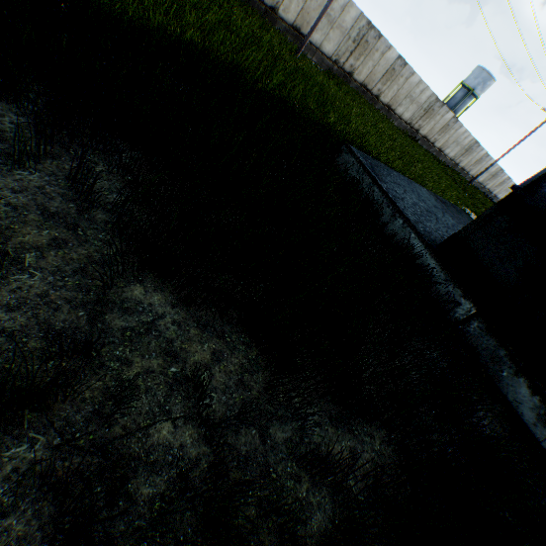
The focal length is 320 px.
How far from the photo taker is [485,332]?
5.05 m

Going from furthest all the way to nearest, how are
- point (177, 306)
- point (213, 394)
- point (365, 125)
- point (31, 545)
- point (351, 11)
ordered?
point (351, 11), point (365, 125), point (177, 306), point (213, 394), point (31, 545)

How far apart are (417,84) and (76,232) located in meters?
29.6

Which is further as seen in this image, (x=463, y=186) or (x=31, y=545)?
(x=463, y=186)

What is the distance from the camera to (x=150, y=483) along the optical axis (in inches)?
68.3

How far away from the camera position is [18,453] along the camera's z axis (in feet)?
4.91

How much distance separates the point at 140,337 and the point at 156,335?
0.37 feet

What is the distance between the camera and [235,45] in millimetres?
8363

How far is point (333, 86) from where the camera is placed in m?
15.6

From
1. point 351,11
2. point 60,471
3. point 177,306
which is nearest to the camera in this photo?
point 60,471

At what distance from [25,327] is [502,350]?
230 inches

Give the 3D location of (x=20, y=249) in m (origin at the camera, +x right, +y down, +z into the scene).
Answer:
(-1.66, -0.15, 2.06)

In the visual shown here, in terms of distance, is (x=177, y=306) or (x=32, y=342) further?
(x=177, y=306)

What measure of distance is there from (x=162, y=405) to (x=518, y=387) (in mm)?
5149

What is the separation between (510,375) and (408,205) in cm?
368

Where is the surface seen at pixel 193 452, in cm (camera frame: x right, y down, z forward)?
(-49, 109, 195)

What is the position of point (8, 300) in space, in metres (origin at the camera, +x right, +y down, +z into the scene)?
(-1.55, 0.16, 1.85)

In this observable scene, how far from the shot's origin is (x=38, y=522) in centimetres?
141

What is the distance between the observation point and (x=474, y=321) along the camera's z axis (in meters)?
5.17

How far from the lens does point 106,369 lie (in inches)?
76.3

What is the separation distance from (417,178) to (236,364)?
13.7 m

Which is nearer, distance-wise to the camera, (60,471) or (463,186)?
(60,471)

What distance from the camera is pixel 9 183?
7.55 ft
